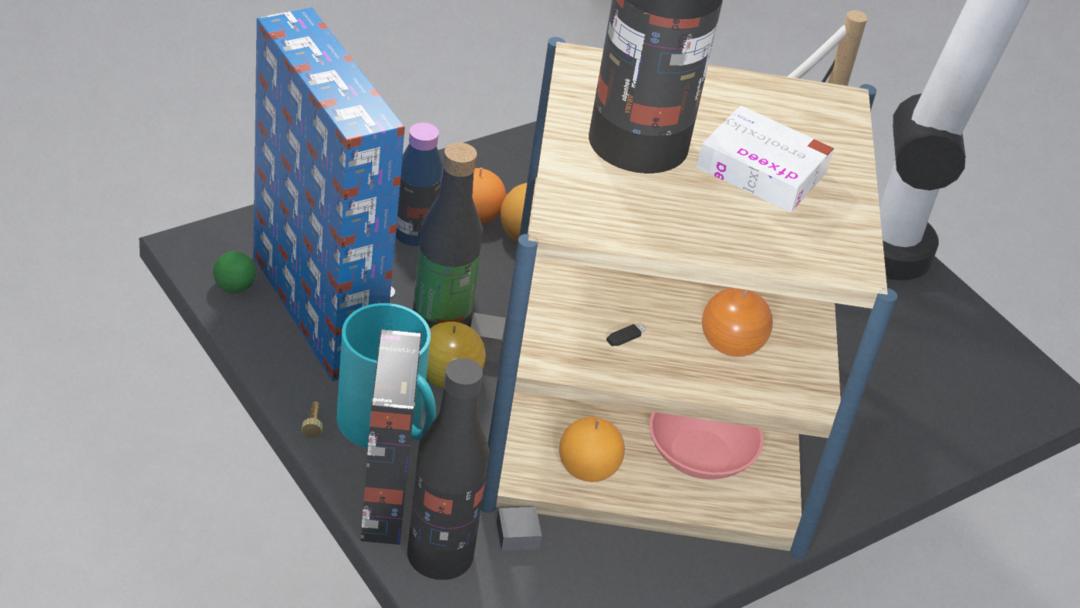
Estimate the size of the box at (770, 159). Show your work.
Physical span ≈ 9.8 cm
Endpoints: (713, 133), (817, 182)
Span in pixels = √((817 − 713)² + (182 − 133)²) = 115 px
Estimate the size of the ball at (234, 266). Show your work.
Physical span ≈ 4.1 cm
Endpoints: (234, 251), (234, 292)
Span in pixels = 292 − 251 = 41 px
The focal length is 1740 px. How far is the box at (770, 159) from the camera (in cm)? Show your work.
Depth = focal length × physical span / span in pixels = 1740 × 9.8 / 115 = 148.3 cm
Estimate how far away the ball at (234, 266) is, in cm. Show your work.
Depth = focal length × physical span / span in pixels = 1740 × 4.1 / 41 = 174.0 cm
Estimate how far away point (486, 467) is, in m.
1.47
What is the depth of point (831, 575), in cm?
243.4
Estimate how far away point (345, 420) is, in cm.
163.4
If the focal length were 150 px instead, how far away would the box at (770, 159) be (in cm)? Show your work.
Depth = focal length × physical span / span in pixels = 150 × 9.8 / 115 = 12.8 cm
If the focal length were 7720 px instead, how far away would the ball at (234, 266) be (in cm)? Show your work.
Depth = focal length × physical span / span in pixels = 7720 × 4.1 / 41 = 772.0 cm
